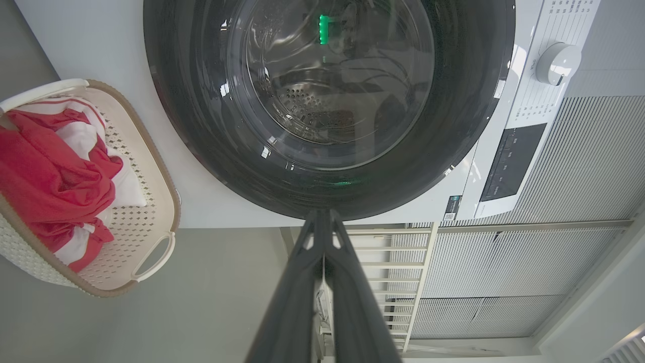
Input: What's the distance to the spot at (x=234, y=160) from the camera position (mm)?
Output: 421mm from the camera.
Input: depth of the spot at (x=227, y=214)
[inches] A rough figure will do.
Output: Roughly 21in from the viewpoint.
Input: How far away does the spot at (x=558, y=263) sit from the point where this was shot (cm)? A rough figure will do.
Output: About 195cm from the camera.
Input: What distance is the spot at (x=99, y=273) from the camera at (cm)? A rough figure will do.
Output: Approximately 39cm.
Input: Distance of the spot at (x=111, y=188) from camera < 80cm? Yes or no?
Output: yes
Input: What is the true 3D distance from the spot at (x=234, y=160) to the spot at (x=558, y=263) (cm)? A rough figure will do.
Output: I'd say 267cm.
